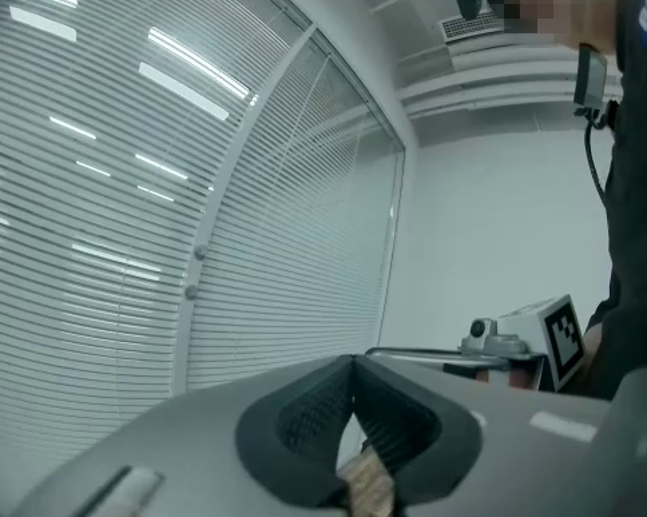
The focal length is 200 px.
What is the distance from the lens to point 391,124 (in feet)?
3.502

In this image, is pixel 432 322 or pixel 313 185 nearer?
pixel 313 185

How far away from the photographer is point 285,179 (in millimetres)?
620

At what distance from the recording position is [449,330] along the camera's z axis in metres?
0.888

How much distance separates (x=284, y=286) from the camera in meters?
0.621

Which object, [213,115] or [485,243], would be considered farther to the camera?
[485,243]

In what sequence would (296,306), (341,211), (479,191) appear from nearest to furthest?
(296,306) < (341,211) < (479,191)

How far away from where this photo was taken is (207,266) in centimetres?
46.9

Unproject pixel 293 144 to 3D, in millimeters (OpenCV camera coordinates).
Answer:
(-109, -380, 632)

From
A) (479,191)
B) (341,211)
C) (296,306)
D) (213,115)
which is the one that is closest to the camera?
(213,115)

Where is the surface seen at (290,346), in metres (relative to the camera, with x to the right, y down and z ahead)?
(-0.112, 0.286, 0.631)

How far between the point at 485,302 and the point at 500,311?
9.0 cm

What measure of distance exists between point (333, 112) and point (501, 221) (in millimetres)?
1064

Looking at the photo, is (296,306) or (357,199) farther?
(357,199)

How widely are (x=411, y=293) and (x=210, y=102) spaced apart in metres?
1.214

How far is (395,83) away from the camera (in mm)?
1143

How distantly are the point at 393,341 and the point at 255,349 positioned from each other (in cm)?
80.7

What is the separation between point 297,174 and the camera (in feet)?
2.141

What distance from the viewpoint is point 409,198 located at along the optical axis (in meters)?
1.251

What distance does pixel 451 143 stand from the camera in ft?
4.050

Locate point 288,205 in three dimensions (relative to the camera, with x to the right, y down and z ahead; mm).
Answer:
(-114, -169, 632)

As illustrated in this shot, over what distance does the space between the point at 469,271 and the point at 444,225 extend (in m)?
0.336

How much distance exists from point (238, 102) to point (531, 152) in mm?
1656
